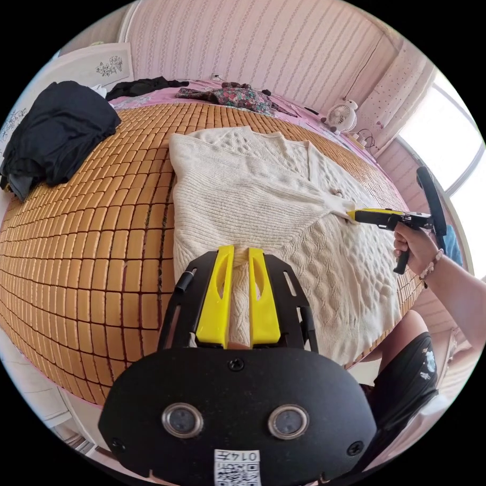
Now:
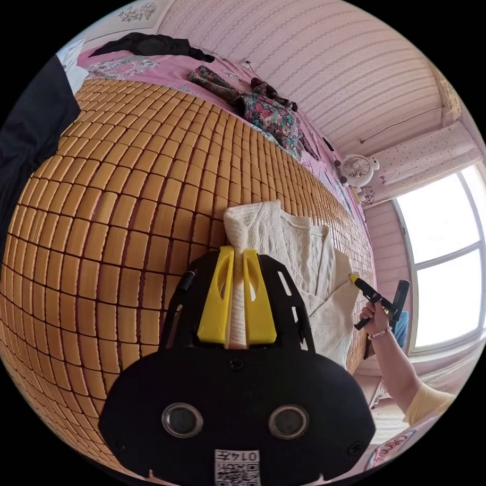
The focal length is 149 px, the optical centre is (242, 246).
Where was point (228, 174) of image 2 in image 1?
[212, 122]
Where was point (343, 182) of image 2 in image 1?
[334, 131]
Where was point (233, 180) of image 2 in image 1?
[216, 124]
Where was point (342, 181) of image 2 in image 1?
[332, 130]
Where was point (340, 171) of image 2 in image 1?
[327, 124]
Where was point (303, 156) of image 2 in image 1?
[277, 114]
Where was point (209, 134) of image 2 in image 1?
[197, 113]
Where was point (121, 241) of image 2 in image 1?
[158, 143]
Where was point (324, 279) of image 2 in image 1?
[317, 168]
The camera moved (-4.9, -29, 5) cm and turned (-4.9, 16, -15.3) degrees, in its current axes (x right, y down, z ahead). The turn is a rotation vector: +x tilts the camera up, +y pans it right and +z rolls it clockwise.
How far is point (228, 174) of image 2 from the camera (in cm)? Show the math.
Match in image 1: (212, 122)
Lens distortion: too large to triangulate
Estimated depth ≈ 23.9 cm
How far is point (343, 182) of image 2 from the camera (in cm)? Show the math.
Match in image 1: (334, 131)
Lens distortion: too large to triangulate
Estimated depth ≈ 82.2 cm
